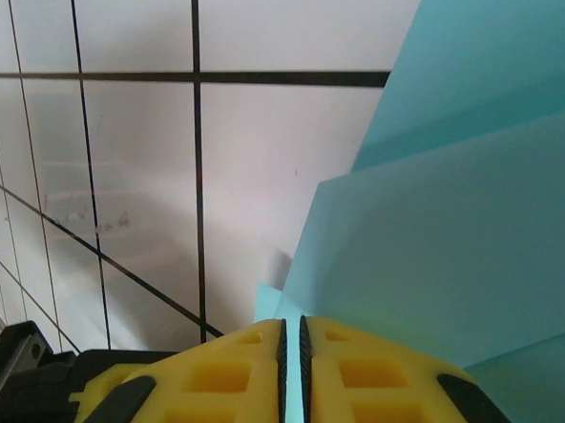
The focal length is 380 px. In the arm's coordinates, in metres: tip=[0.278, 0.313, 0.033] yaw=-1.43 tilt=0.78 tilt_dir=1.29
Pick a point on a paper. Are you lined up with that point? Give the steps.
Paper: at (458, 232)
Where the gripper would land, going straight down: (332, 313)
Error right in the picture ≈ 0.032 m
Error up in the picture ≈ 0.028 m
Picture right, in the arm's axes = (cos(yaw), sin(yaw)) = (cos(-1.43), sin(-1.43)) = (0.140, -0.990)
Picture up, in the arm's axes = (-sin(yaw), cos(yaw)) = (0.990, 0.140)
Move = error right · picture right + error up · picture up = 0.032 · (0.140, -0.990) + 0.028 · (0.990, 0.140) = (0.032, -0.028) m
New position = tip + move = (0.278, 0.313) + (0.032, -0.028) = (0.310, 0.285) m
Distance to move = √(0.032² + (-0.028)²) = 0.043 m
Lined up (within 0.02 m)? 0.043 ≥ 0.02, so no
